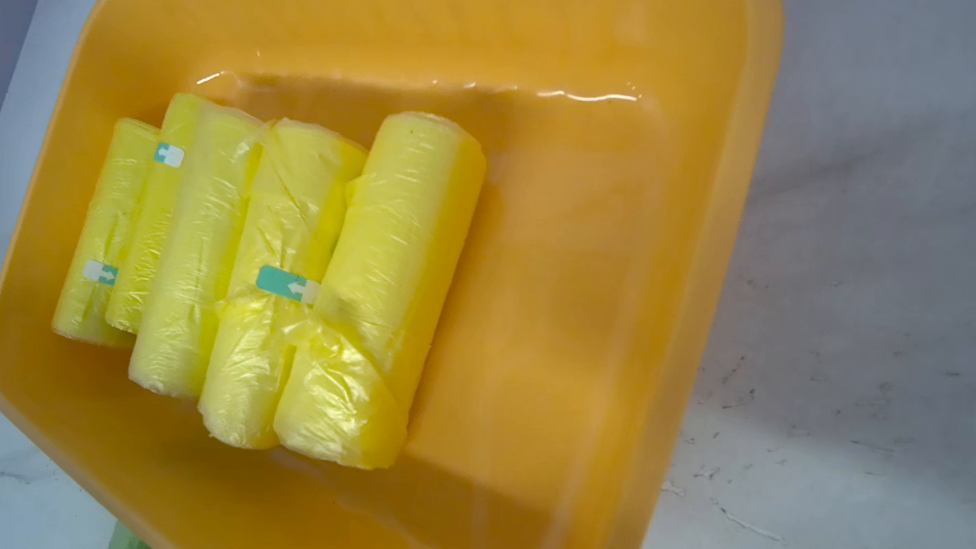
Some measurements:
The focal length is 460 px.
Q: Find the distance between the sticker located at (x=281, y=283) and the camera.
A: It's roughly 20.3 cm from the lens.
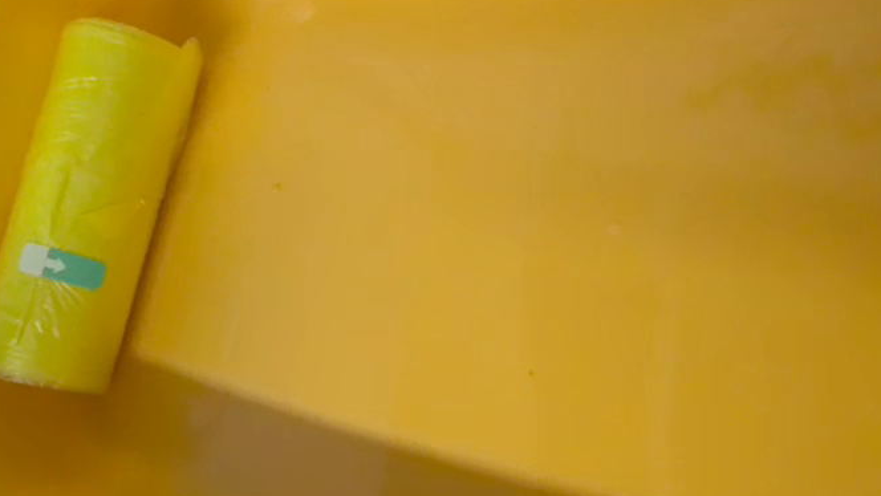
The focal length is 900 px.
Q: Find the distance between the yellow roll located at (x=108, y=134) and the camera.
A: It's roughly 33.6 cm from the lens.
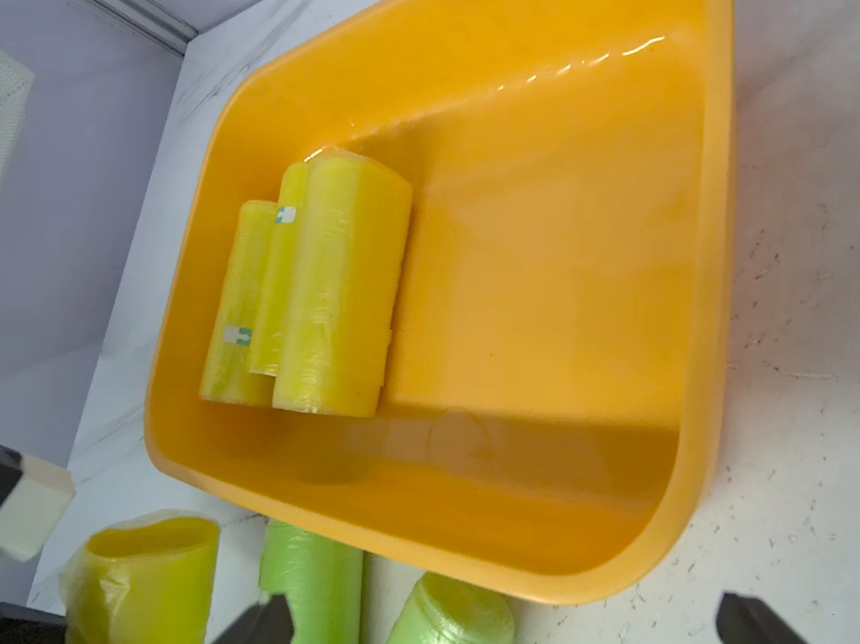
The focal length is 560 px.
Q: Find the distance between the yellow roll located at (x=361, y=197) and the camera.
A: It's roughly 31.1 cm from the lens.
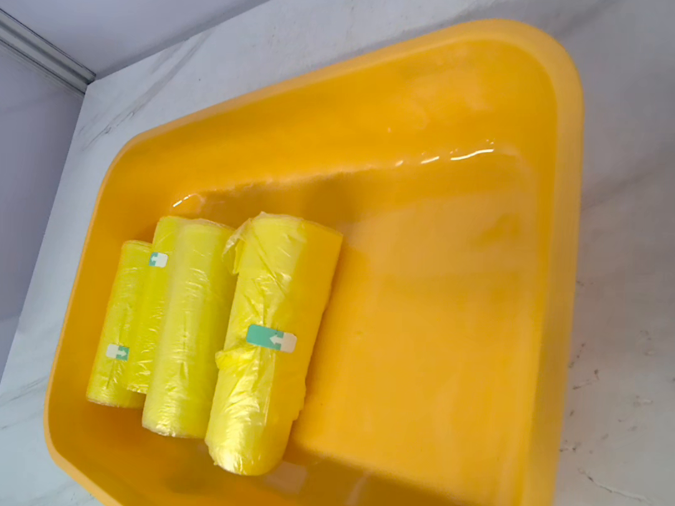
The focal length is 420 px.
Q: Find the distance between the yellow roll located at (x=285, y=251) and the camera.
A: It's roughly 24.3 cm from the lens.
